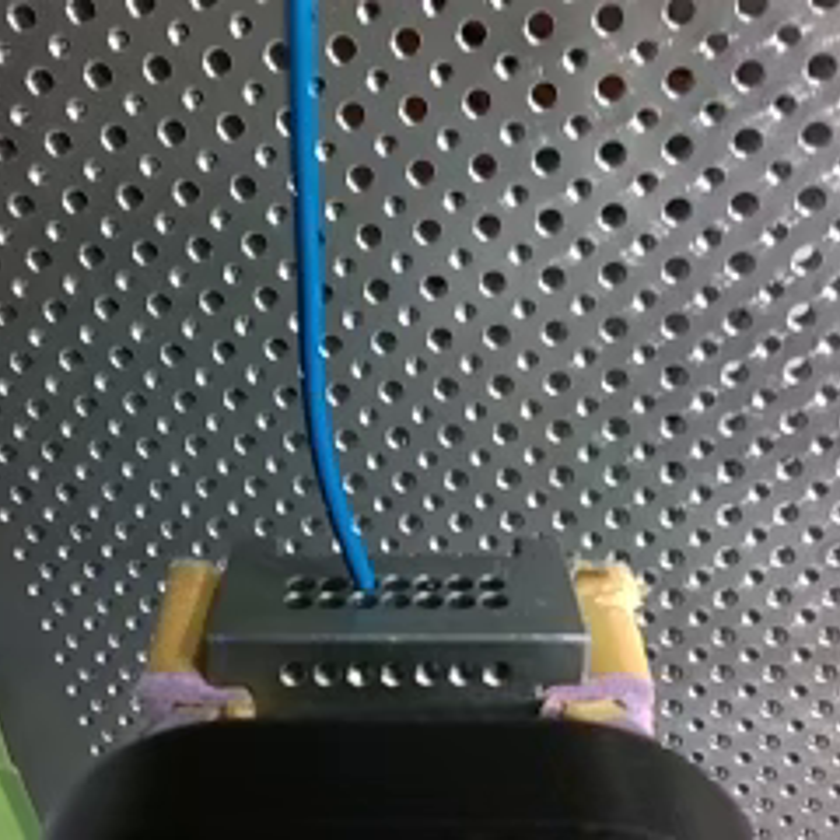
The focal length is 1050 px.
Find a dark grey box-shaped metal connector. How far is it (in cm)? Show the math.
Pixel: (446, 642)
Edges: (208, 626), (582, 626)
Apparent span = 582 - 208 = 374 px
Real span: about 4.1 cm
Depth = focal length * real span / apparent span = 1050 * 4.1 / 374 = 11.5 cm
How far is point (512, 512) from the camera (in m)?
0.411
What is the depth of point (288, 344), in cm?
38.3
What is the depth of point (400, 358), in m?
0.381
